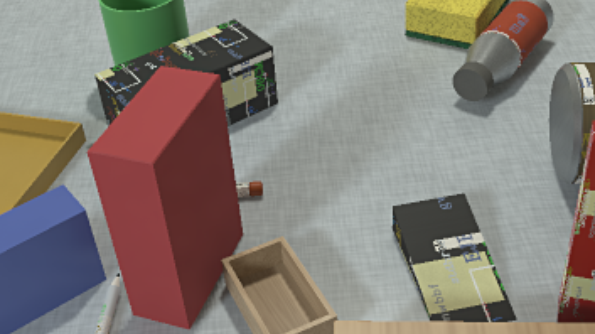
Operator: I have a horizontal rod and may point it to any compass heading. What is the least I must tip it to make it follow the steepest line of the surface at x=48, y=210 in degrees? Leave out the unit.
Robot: 0
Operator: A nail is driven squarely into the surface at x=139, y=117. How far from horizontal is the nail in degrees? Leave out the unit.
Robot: 90
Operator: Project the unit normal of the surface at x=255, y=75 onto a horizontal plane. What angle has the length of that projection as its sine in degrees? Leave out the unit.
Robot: 90
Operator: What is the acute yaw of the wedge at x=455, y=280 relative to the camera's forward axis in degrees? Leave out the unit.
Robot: 8
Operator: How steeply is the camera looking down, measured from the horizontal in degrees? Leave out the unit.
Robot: 40
